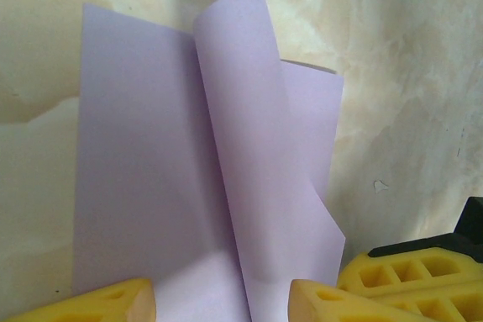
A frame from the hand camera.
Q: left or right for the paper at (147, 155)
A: Left, I think.
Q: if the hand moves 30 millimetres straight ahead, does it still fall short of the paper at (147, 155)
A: No.
